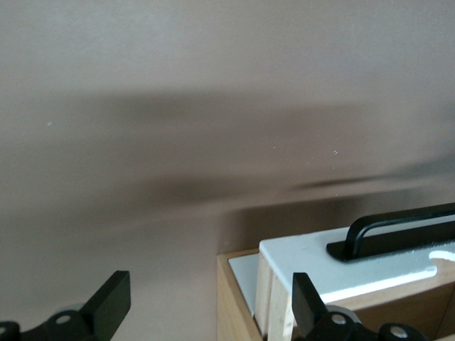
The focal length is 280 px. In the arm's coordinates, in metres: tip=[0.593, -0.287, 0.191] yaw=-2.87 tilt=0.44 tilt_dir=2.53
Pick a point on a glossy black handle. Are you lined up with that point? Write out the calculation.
Glossy black handle: pixel (364, 224)
Spot straight below the gripper: (174, 162)
Error right in the picture ~ 0.160 m
Error up in the picture ~ -0.030 m
Picture right, in the arm's axes = (cos(yaw), sin(yaw)) = (cos(-2.87), sin(-2.87)) = (-0.963, -0.268)
Picture up, in the arm's axes = (-sin(yaw), cos(yaw)) = (0.268, -0.963)
Move = error right * picture right + error up * picture up = 0.160 * (-0.963, -0.268) + (-0.030) * (0.268, -0.963) = (-0.162, -0.014) m
Target = tip + move = (0.593, -0.287) + (-0.162, -0.014) = (0.431, -0.301) m
Length of the move = sqrt((-0.162)**2 + (-0.014)**2) = 0.163 m
Lined up (within 0.02 m)? 0.163 >= 0.02, so no
